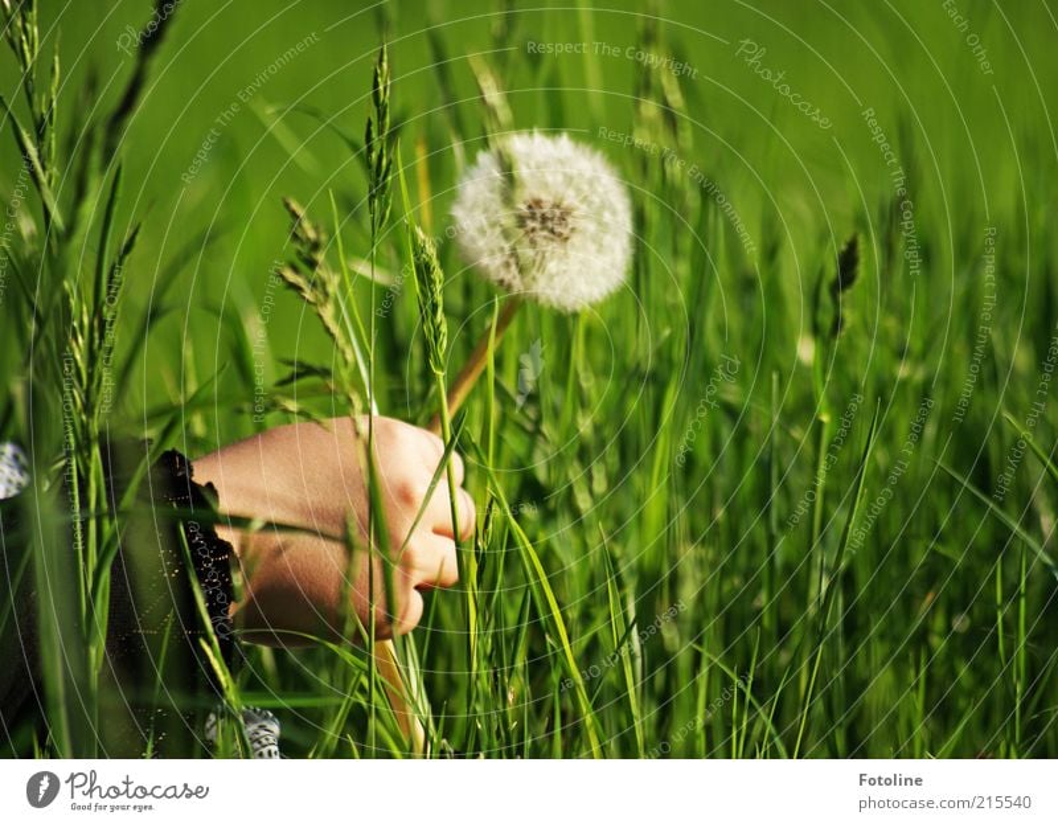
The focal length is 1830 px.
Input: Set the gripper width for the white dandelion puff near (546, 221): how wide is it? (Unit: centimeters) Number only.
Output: 4.6
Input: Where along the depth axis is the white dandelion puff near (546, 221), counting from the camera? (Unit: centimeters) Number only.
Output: 44.5
